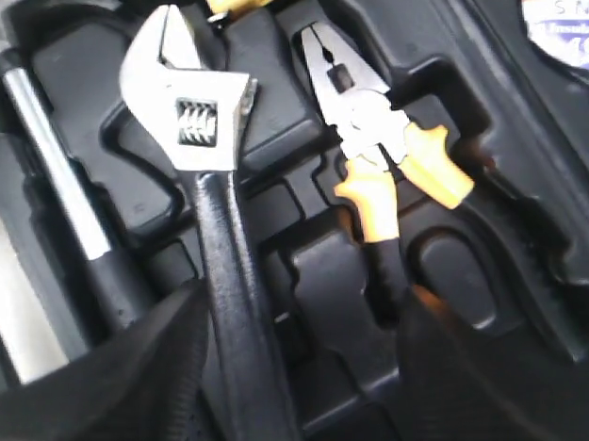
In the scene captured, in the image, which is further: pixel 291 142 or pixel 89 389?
pixel 291 142

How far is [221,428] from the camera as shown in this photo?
0.172 m

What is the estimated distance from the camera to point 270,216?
196mm

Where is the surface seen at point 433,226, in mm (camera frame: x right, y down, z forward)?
(55, 2, 184)

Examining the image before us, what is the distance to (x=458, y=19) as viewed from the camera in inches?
6.61

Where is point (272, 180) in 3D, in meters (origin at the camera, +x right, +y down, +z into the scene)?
(-0.009, -0.017, 0.195)

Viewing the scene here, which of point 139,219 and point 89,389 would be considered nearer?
point 89,389

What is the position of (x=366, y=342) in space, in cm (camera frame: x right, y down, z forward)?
(2.5, 4.3, 16.8)

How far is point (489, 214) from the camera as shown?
174mm

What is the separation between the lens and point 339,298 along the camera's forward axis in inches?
6.69

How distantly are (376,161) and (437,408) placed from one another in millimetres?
111

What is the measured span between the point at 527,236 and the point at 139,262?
151 mm

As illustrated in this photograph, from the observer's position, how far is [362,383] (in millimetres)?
170

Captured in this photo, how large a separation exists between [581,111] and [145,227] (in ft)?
0.548

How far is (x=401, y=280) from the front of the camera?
6.94 inches

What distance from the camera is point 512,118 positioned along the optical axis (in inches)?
6.52

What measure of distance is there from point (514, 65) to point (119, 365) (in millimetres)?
161

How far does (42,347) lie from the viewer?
182 millimetres

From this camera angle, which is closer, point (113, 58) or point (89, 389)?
point (89, 389)

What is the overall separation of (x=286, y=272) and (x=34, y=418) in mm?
124

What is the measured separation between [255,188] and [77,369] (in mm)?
127
